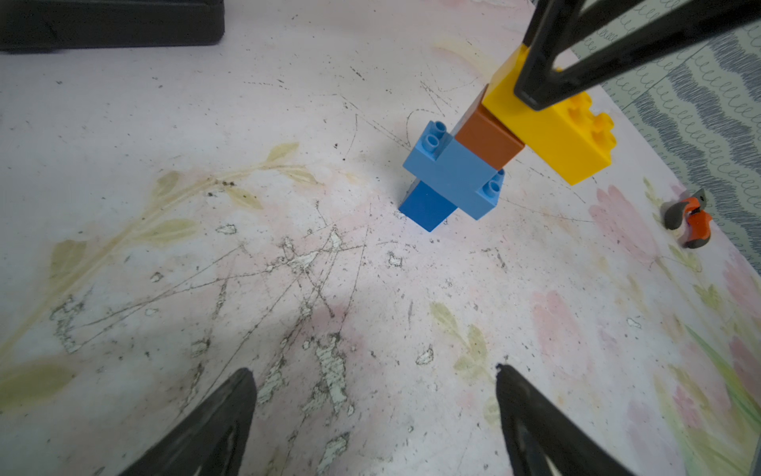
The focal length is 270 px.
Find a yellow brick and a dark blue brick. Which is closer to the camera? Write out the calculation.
Yellow brick: at (551, 131), depth ≈ 12.6 cm
Dark blue brick: at (426, 208), depth ≈ 20.0 cm
Comparison: 12.6 < 20.0
Answer: yellow brick
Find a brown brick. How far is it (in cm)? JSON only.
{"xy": [487, 138], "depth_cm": 14.2}
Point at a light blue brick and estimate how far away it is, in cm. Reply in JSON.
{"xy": [452, 173], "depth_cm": 16.4}
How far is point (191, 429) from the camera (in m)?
0.068
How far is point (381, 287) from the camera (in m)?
0.183
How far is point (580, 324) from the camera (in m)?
0.232
